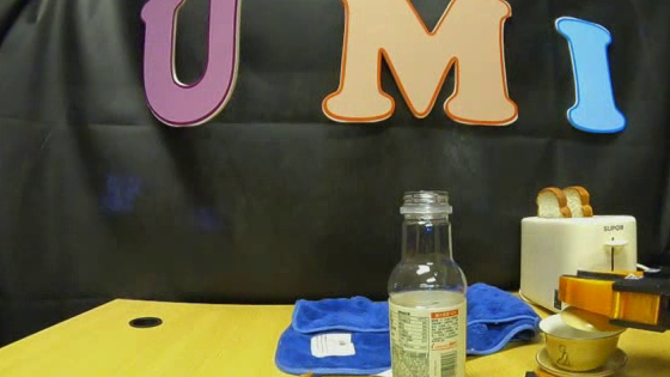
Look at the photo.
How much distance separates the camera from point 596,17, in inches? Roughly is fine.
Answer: The depth is 25 inches.
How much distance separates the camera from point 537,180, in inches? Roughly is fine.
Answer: The depth is 24 inches.
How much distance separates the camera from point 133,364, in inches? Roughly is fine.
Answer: The depth is 14 inches.
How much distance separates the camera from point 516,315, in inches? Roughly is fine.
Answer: The depth is 16 inches.
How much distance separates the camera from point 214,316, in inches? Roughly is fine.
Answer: The depth is 22 inches.
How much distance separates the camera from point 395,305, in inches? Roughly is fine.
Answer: The depth is 10 inches.
